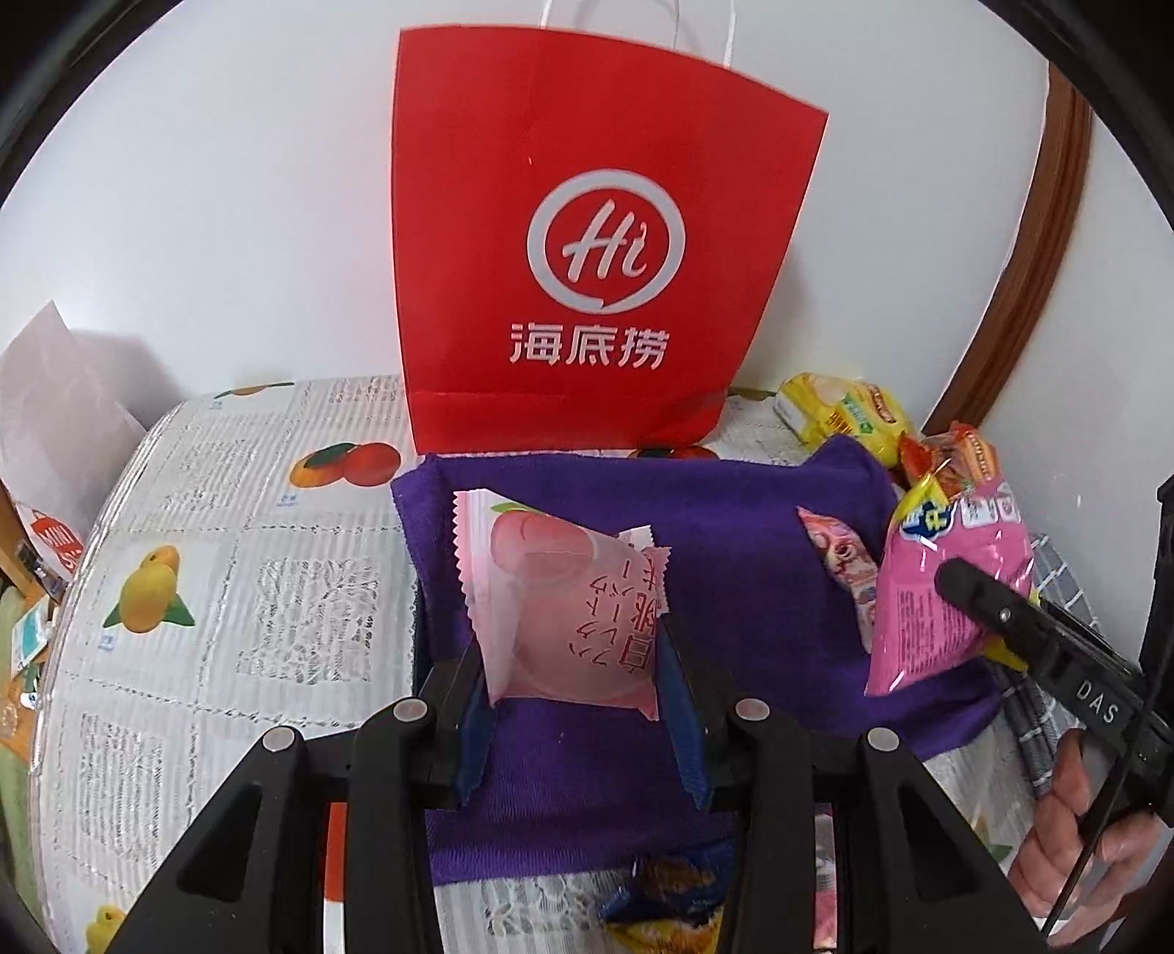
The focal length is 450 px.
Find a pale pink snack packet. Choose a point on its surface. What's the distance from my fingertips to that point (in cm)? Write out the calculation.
Where the fingertips would meet: pixel (577, 626), depth: about 13.1 cm
Pale pink snack packet: pixel (564, 604), depth: about 11.5 cm
Forward = object depth - fingertip depth = 11.5 - 13.1 = -1.6 cm
Right of the fingertips: about -0.3 cm
Down from the fingertips: about -1.0 cm
Straight-line distance = sqrt(forward^2 + right^2 + down^2) = sqrt((-1.6)^2 + (-0.3)^2 + (-1.0)^2) = 1.9 cm
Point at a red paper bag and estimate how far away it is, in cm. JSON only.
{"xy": [596, 200], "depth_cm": 18.6}
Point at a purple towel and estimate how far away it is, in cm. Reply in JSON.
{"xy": [580, 789], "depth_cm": 16.8}
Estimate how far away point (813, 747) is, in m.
0.07
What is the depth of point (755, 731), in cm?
6.9
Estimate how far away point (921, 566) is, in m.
0.15
